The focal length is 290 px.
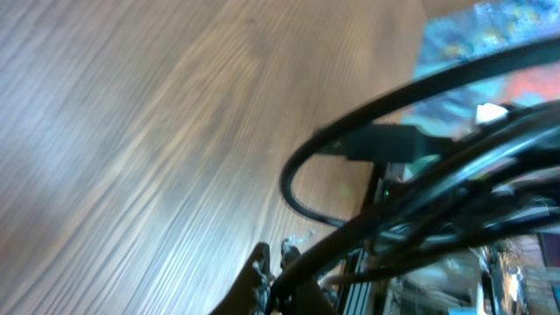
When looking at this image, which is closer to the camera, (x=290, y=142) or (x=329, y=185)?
(x=290, y=142)

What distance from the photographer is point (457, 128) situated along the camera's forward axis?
1091 millimetres

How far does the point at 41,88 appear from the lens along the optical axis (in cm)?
19.0

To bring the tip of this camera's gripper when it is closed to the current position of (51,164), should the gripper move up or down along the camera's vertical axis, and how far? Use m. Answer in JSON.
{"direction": "up", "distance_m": 0.029}

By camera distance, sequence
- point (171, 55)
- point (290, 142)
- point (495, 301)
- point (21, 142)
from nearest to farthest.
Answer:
point (21, 142)
point (171, 55)
point (290, 142)
point (495, 301)

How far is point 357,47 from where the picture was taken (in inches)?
19.23

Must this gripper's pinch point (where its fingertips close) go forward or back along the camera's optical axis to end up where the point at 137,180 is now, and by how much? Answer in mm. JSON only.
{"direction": "forward", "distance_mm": 137}

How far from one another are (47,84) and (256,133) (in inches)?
7.40

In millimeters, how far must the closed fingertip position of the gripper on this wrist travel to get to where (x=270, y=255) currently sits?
255

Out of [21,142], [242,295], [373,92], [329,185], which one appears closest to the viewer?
[242,295]

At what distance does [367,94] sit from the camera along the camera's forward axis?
1.667ft

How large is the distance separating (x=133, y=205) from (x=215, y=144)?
0.306ft

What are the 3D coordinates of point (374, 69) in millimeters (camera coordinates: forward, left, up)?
(532, -175, 166)

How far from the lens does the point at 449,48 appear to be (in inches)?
32.70

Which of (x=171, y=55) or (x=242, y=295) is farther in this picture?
(x=171, y=55)

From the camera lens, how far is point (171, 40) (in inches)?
10.03

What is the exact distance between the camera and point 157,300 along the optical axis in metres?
0.24

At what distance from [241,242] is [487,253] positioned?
1.35 meters

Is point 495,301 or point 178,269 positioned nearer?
point 178,269

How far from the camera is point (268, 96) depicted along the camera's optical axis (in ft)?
1.11

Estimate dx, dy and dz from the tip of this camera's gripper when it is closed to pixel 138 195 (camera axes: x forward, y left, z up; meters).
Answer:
(0.137, 0.116, 0.003)

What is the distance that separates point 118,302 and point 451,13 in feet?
3.03

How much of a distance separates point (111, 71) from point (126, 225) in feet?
0.40

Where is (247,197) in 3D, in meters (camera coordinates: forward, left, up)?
(0.312, 0.037, -0.043)

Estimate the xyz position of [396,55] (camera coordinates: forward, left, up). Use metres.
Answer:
(0.606, -0.248, 0.219)

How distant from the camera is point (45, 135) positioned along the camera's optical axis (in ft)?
0.63
